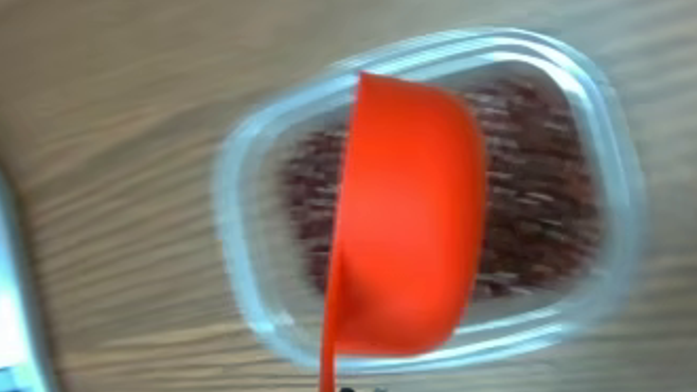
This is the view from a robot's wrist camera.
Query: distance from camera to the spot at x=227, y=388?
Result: 14.8 in
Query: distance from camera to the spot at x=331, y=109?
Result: 11.1 in
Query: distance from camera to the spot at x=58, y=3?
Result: 16.0 in
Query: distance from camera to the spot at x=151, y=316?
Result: 15.5 in
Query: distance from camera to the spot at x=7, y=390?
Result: 16.0 in
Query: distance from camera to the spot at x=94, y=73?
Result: 15.7 in
